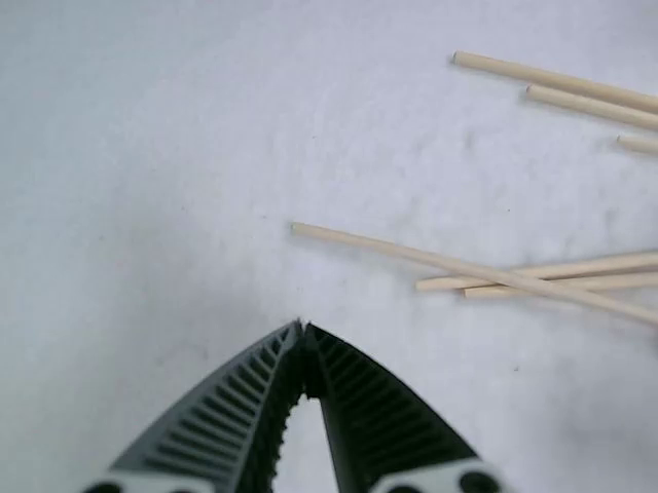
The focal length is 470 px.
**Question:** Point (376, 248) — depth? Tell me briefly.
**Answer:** 0.182 m.

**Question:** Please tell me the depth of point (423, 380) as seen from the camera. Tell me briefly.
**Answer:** Close to 0.168 m.

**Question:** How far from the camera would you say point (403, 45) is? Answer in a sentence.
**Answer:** It's about 0.204 m away.

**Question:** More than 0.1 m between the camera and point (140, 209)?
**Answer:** Yep

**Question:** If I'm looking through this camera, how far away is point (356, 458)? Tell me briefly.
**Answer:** About 0.085 m from the camera.

